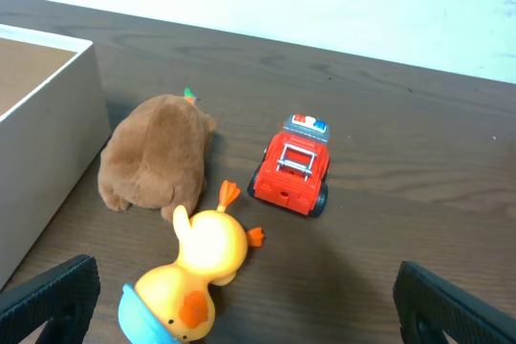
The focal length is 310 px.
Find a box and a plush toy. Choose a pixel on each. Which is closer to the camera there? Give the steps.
Box: at (25, 130), depth: about 20.4 cm
Plush toy: at (152, 157), depth: about 23.0 cm
Depths: 20.4 < 23.0
Closer: box
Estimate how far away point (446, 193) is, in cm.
34.0
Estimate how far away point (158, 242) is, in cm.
25.3
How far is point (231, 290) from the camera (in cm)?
23.2
